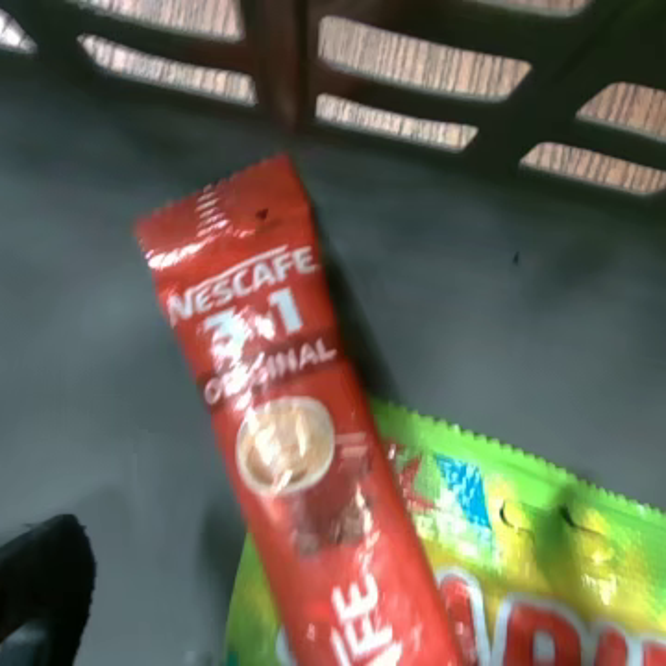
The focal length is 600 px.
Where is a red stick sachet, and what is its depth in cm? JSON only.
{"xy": [230, 243], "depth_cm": 11.9}
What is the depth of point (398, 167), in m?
0.12
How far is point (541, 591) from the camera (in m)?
0.12
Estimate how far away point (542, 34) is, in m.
0.07
